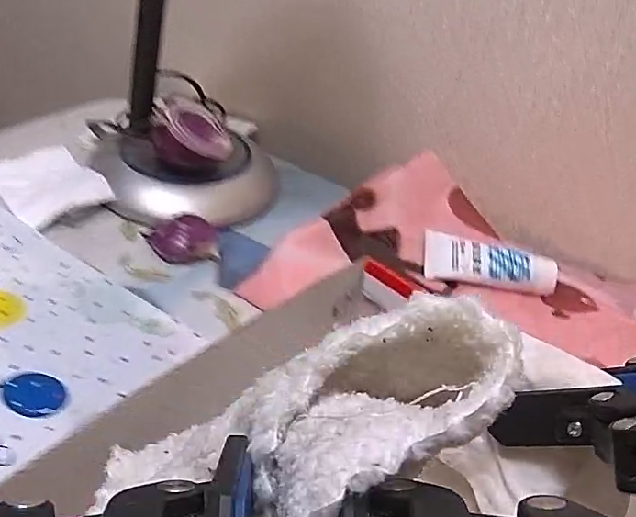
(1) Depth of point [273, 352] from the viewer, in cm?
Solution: 35.8cm
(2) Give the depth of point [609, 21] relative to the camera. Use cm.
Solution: 52.6cm
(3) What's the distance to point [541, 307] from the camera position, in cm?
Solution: 55.9cm
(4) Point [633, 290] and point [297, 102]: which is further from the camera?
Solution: point [297, 102]
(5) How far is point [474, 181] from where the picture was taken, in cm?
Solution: 65.4cm
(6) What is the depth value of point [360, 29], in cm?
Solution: 64.0cm
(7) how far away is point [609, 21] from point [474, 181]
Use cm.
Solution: 20.6cm
